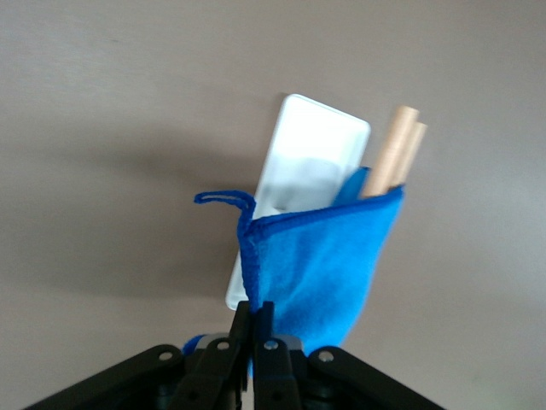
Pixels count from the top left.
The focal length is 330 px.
1. does the camera sit more than 0.1 meters from the brown tabletop @ 111,128
Yep
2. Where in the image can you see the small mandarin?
Small mandarin not visible
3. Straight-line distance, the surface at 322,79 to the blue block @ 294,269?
Not in frame
